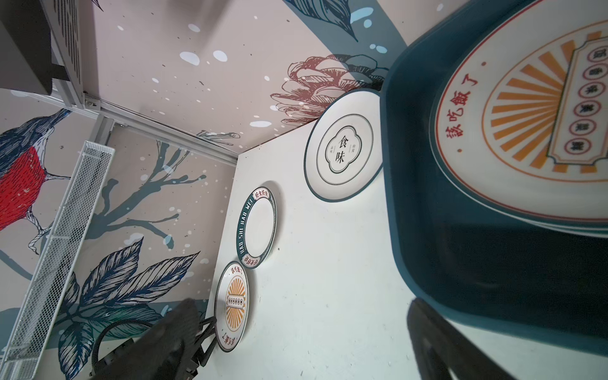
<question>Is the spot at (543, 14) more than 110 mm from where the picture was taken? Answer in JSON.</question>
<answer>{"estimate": true}</answer>
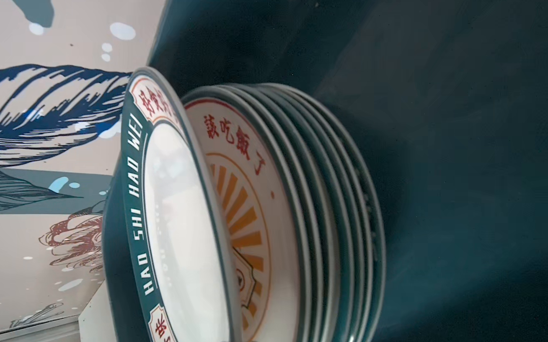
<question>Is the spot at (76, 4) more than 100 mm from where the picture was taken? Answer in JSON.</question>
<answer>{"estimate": true}</answer>
